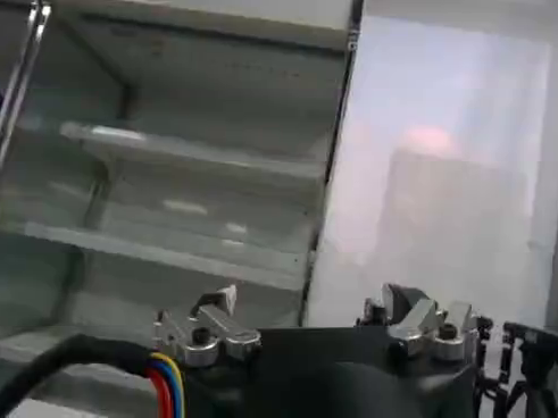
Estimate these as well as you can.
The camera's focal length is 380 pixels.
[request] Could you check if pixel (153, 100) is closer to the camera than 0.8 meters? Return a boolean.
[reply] False
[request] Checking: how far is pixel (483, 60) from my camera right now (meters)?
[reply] It's 1.747 meters away.
